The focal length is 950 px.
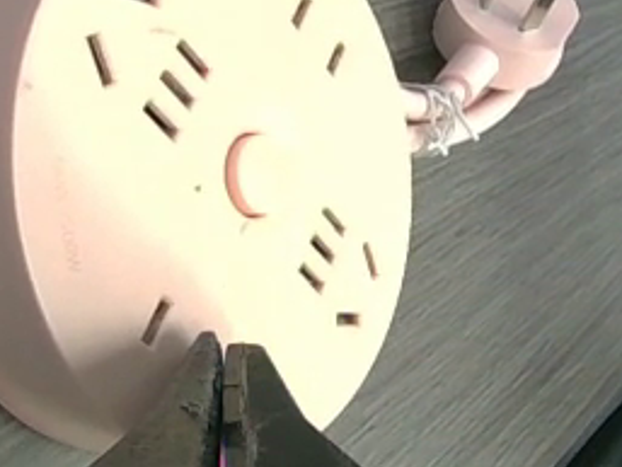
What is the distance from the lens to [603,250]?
0.363 m

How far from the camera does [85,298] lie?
131 millimetres

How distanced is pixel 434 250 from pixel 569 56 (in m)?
0.117

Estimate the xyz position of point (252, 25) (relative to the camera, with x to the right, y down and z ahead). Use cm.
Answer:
(-1.0, -3.5, 16.1)

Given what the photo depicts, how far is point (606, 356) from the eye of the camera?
0.363 metres

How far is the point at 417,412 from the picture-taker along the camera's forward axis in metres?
0.256

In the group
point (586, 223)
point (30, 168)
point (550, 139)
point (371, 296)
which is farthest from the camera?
point (586, 223)

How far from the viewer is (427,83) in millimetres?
263

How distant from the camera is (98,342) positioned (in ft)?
0.437

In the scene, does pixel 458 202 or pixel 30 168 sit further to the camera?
pixel 458 202

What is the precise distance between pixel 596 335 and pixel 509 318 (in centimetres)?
7.3

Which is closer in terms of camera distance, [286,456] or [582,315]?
[286,456]

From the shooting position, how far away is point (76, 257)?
13.1 centimetres

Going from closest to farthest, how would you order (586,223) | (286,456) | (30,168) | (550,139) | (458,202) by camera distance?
1. (286,456)
2. (30,168)
3. (458,202)
4. (550,139)
5. (586,223)

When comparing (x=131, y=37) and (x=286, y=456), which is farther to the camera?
(x=131, y=37)

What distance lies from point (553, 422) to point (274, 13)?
20.8 cm

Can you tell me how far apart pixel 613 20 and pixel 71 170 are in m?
0.298

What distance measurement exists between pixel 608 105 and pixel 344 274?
226 mm

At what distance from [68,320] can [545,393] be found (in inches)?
8.83

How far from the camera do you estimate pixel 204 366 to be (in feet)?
0.432

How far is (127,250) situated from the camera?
13.8cm

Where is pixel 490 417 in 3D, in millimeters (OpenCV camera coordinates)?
(53, 55, 288)

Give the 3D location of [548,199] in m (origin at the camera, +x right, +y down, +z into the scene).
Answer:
(0.079, -0.011, 0.325)
